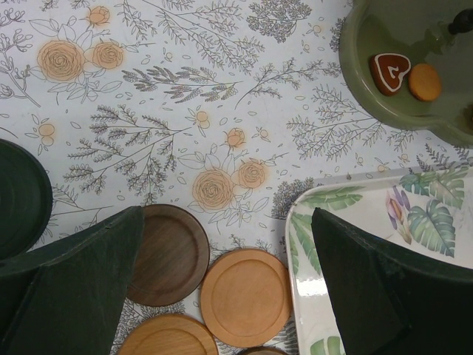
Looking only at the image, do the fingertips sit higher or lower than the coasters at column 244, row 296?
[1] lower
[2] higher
[2] higher
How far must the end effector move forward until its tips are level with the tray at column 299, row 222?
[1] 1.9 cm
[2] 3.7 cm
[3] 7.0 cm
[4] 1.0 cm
[3] 7.0 cm
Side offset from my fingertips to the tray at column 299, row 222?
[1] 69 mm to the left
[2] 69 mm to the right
[2] 69 mm to the right
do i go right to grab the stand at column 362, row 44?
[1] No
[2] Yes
[2] Yes
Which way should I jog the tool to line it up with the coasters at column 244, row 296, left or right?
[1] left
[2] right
[2] right
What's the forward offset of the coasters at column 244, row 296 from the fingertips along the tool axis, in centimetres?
0.7 cm.
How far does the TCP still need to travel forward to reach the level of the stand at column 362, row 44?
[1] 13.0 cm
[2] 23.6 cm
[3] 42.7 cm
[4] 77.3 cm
[2] 23.6 cm
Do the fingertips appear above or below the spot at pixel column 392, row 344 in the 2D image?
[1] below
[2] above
[2] above
